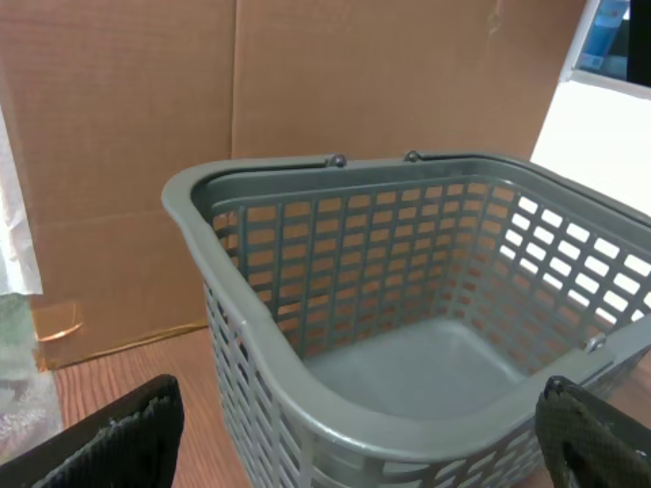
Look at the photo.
What distance lies between the cardboard box at <153, 87> and the tips of the gripper (cm)?
40.9
